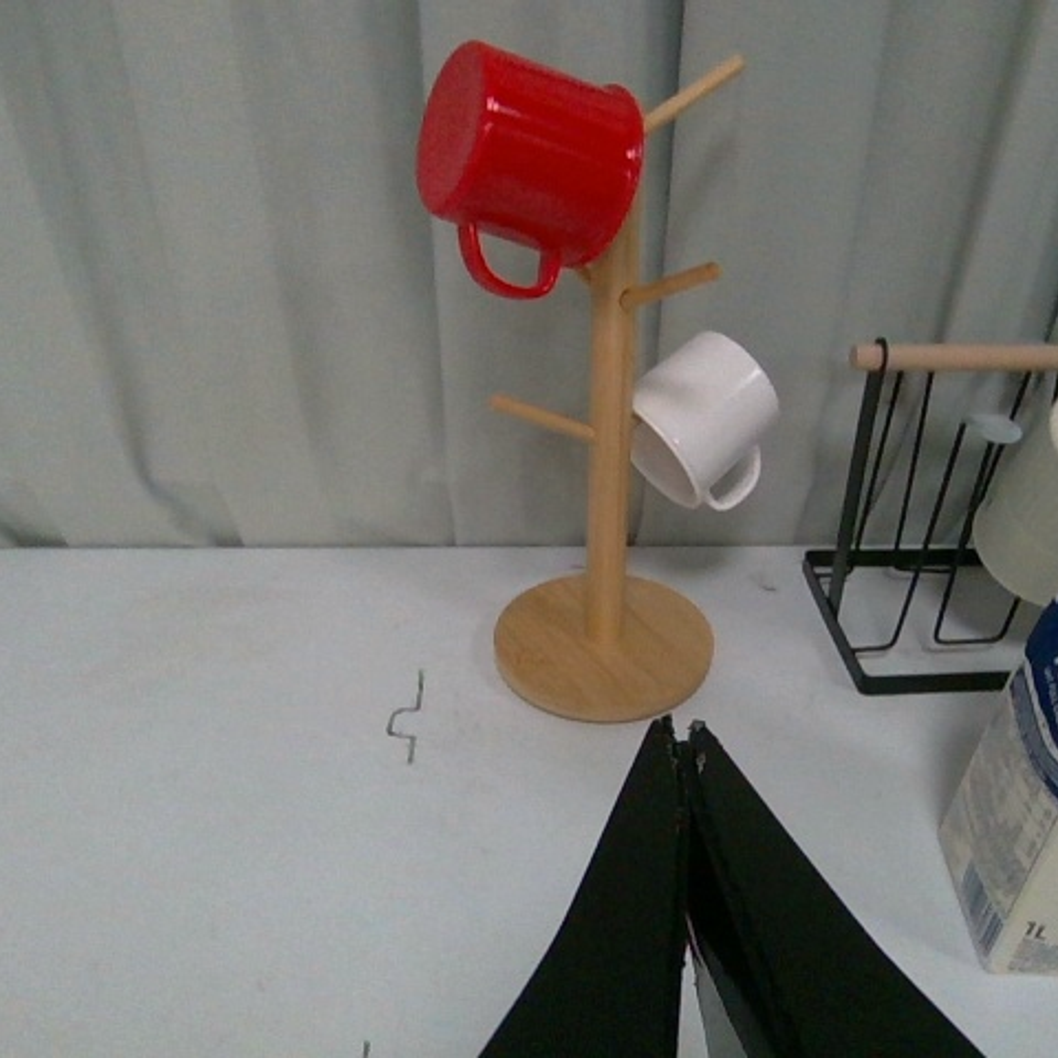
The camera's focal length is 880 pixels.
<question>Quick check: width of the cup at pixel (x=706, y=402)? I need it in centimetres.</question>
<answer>8.7 centimetres.</answer>
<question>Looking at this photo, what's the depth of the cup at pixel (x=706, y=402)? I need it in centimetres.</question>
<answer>43.8 centimetres.</answer>
